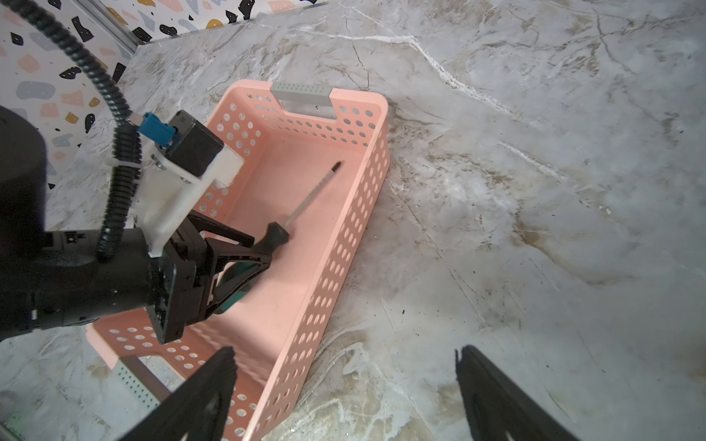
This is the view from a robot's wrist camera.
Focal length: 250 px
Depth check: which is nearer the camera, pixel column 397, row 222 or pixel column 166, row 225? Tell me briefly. Pixel column 166, row 225 is nearer.
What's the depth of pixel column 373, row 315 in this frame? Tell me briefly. Close to 23.9cm.
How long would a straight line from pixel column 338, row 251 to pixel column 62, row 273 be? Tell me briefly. About 16.9cm apart.
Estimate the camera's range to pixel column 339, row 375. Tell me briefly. Approximately 23.0cm.
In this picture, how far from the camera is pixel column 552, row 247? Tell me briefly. It's about 21.3cm away.
